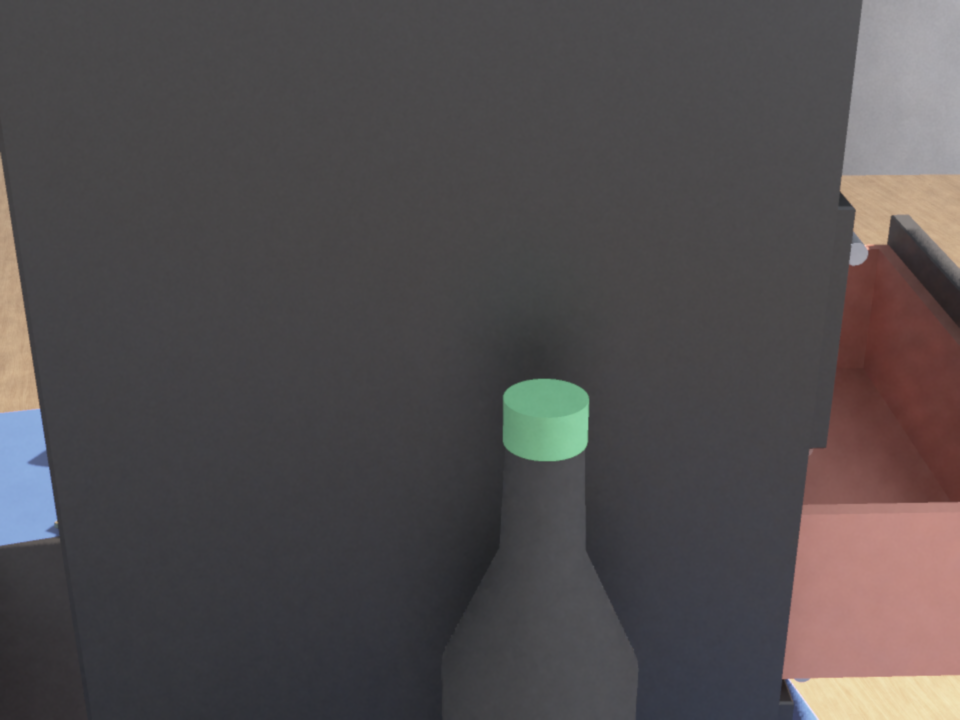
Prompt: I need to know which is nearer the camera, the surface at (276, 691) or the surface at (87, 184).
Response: The surface at (87, 184)

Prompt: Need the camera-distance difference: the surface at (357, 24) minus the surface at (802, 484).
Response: -84 mm

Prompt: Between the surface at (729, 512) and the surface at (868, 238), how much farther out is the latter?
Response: 3489 mm

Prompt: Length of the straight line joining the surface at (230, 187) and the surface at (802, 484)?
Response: 253 mm

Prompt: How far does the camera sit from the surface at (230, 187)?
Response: 490 mm

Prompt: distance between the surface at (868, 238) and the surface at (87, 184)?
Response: 3793 mm

